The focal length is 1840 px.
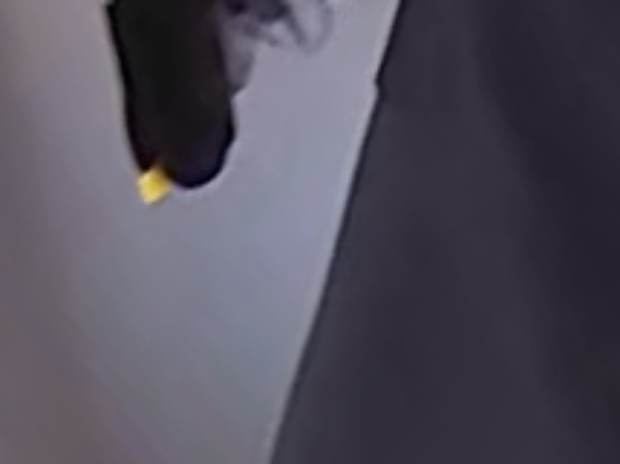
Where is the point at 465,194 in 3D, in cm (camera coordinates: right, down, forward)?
(2.4, -0.6, 29.0)

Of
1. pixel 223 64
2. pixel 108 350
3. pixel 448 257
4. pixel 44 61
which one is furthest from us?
pixel 108 350

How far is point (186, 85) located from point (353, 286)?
2.533 feet

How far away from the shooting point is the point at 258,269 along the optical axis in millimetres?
1820

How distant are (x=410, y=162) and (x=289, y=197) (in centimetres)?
151.4

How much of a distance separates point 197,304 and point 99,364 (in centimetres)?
12.9

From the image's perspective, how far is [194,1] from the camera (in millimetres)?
1095

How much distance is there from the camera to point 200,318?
1774 millimetres

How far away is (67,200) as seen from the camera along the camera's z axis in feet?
5.207

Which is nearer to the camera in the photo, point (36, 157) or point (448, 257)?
point (448, 257)

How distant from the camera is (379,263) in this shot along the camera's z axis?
322mm

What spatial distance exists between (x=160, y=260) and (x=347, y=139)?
0.905 feet

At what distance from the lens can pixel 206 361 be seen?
5.882ft

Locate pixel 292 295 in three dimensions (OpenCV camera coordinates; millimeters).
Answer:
(-17, 64, 1860)

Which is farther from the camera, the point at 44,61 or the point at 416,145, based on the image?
the point at 44,61

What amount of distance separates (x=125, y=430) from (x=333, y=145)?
0.366 metres

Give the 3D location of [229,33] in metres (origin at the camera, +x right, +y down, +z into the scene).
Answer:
(-0.050, -0.123, 1.143)

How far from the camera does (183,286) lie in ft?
5.734

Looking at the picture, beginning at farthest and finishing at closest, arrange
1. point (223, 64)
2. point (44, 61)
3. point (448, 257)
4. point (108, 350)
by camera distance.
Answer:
point (108, 350)
point (44, 61)
point (223, 64)
point (448, 257)

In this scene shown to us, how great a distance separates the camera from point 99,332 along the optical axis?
1.675 meters

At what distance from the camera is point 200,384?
179.3 cm

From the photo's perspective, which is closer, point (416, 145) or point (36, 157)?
point (416, 145)

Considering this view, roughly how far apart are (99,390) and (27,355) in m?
0.107
